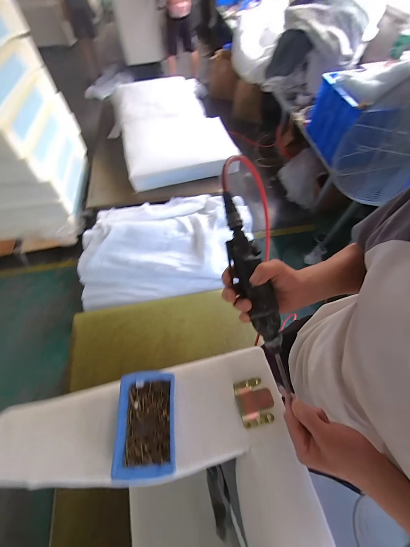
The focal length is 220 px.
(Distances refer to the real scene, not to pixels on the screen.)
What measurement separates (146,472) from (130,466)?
30 mm

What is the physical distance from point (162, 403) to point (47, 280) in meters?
2.043

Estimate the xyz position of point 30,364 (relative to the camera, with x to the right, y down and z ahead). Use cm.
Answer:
(-150.2, 78.7, 191.3)

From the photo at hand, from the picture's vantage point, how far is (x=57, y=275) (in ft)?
6.340

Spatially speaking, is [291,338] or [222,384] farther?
[291,338]

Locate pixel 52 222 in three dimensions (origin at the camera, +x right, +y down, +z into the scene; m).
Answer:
(-1.220, -0.408, 1.777)

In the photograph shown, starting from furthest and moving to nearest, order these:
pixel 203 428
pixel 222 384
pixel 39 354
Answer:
pixel 39 354, pixel 222 384, pixel 203 428

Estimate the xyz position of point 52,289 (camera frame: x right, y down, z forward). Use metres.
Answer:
(-1.323, 0.140, 1.927)

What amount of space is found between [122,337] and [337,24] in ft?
9.539

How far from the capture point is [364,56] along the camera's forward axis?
180.4 cm

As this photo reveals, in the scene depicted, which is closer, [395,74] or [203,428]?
[203,428]

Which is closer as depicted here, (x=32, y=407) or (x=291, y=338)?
(x=32, y=407)

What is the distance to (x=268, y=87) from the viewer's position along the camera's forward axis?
2.179 metres

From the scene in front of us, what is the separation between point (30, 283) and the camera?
1.971 metres

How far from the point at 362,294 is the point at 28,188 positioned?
2.109m

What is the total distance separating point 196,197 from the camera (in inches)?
73.52

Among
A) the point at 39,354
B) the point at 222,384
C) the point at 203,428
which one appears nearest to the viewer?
the point at 203,428

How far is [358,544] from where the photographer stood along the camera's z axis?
1.194 meters

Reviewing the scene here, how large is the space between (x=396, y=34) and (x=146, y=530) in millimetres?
3479

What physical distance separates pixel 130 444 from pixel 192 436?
10.1 centimetres

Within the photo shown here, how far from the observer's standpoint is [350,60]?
1920mm

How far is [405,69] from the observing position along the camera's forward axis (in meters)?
1.525

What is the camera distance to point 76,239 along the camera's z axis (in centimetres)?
196.6
